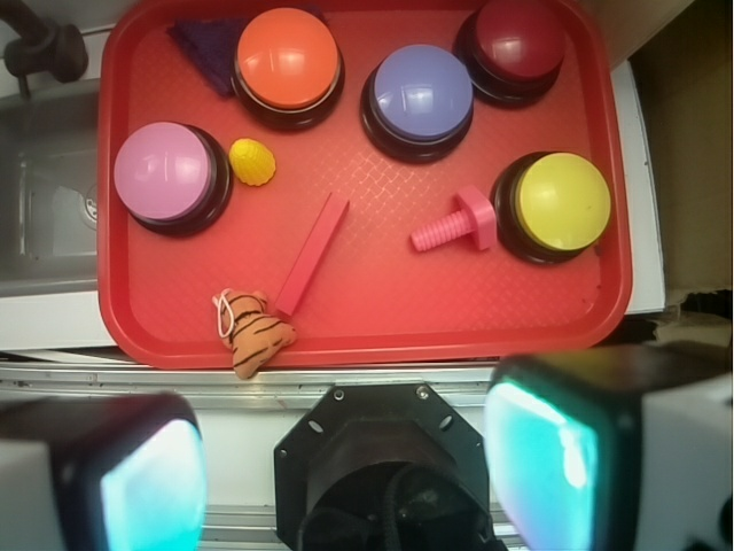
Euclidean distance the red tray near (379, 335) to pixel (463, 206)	0.116 meters.
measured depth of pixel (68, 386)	0.278 meters.
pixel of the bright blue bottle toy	Bright blue bottle toy not visible.
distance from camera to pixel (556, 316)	0.299 meters.
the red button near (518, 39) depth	0.272 meters.
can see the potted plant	0.
